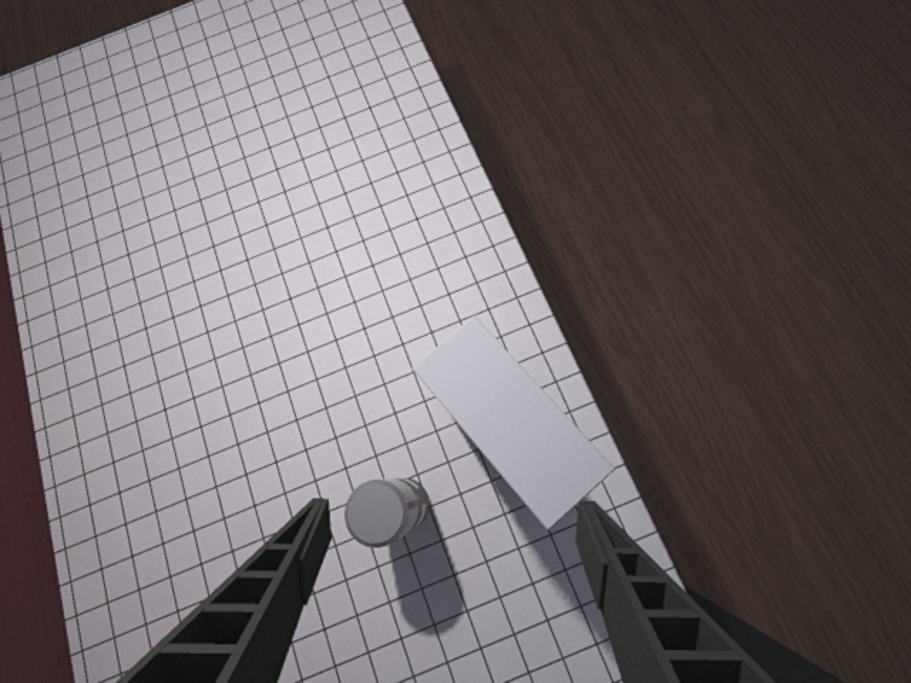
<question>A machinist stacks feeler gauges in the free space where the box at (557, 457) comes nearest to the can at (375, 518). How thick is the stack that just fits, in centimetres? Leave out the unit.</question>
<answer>7.1</answer>
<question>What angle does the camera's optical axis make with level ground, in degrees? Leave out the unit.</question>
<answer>75</answer>
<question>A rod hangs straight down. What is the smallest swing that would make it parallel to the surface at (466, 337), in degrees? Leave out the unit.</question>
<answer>90</answer>
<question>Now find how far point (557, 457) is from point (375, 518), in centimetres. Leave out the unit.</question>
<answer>18.3</answer>
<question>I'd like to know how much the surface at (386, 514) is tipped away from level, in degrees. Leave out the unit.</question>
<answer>0</answer>
